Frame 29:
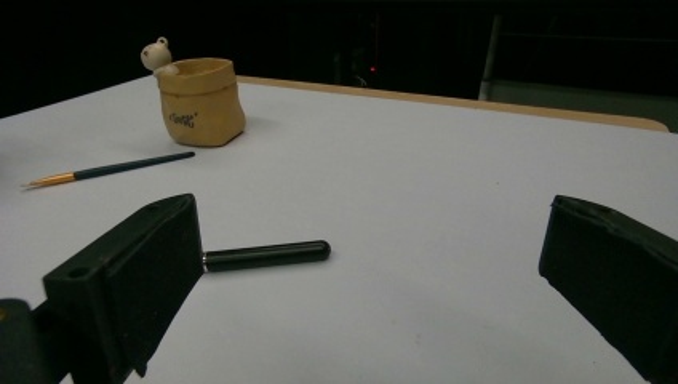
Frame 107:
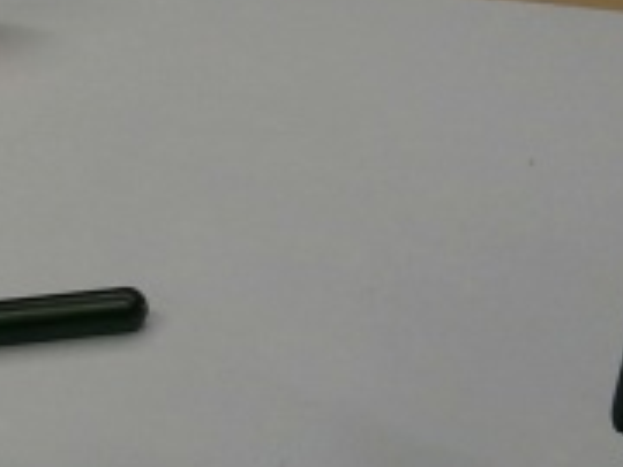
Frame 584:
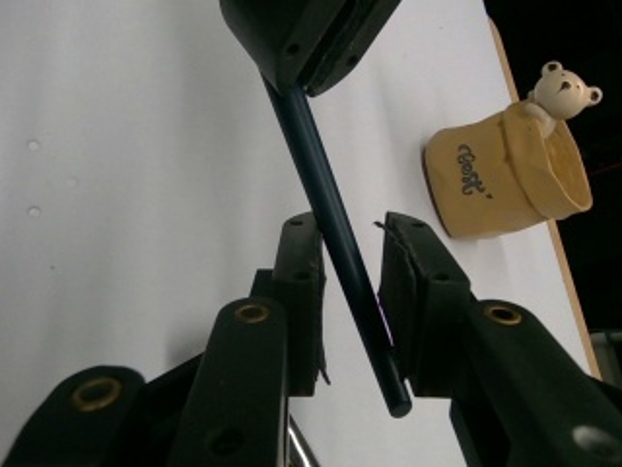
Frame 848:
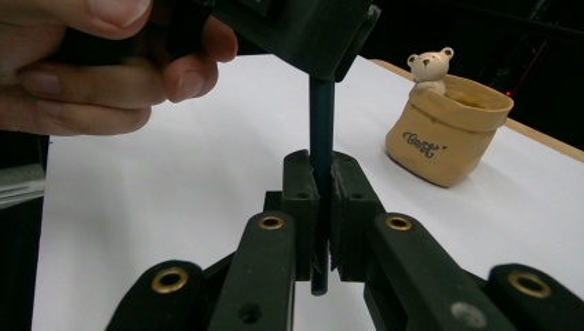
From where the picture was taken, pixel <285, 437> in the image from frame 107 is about 176 millimeters away.
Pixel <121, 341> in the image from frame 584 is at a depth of 131 millimeters.
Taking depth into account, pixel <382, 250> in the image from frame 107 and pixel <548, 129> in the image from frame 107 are 103 millimeters apart.
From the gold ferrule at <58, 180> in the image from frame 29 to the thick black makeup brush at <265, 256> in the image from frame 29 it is 248 millimeters.
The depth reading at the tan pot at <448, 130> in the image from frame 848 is 237 millimeters.
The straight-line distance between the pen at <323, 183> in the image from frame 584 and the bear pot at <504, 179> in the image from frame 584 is 196 millimeters.
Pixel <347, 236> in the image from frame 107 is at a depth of 242 millimeters.
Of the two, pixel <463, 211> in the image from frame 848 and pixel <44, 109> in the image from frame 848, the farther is pixel <463, 211> in the image from frame 848.
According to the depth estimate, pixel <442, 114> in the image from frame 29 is 407 millimeters from the camera.
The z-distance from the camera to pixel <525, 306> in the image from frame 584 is 339 millimeters.
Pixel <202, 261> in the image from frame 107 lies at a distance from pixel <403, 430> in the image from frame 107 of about 83 millimeters.
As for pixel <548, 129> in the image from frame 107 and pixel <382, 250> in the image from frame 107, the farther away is pixel <548, 129> in the image from frame 107.
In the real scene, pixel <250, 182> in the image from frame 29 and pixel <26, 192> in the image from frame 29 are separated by 205 millimeters, point to point.
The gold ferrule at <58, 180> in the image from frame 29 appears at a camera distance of 318 millimeters.
